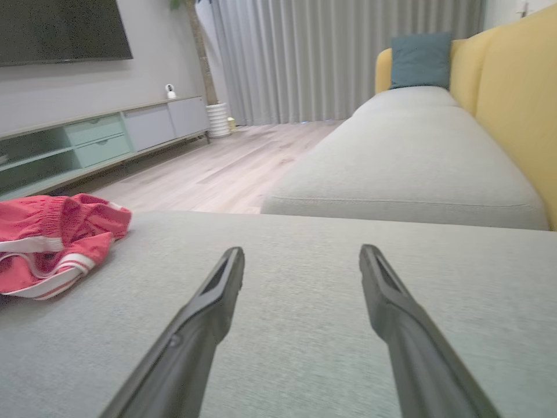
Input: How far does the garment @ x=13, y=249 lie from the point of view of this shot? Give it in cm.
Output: 31.5 cm.
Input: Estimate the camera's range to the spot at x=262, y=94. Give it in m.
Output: I'd estimate 3.895 m.
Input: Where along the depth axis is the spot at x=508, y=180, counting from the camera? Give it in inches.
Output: 19.9 in or so.
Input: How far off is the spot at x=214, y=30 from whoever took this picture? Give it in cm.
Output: Roughly 378.9 cm.
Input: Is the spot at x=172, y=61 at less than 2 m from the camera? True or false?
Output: false
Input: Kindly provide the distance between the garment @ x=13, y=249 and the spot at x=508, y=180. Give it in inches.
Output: Around 29.5 in.
